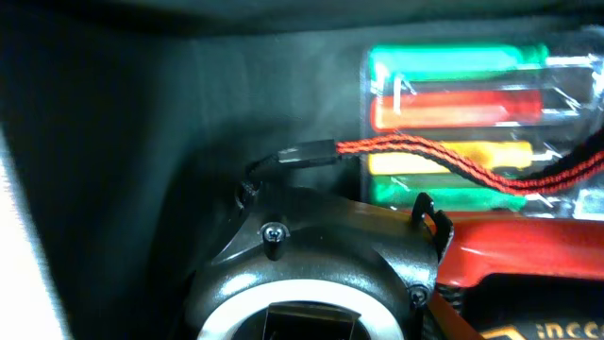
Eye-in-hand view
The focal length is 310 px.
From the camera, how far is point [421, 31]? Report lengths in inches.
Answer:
4.0 inches.
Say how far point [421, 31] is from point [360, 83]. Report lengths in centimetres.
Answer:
2.5 centimetres.
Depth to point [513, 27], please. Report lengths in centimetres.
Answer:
9.5 centimetres.
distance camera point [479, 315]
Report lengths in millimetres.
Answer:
110 millimetres.
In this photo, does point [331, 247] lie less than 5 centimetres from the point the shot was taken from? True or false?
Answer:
False.
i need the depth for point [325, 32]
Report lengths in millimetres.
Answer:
107 millimetres.
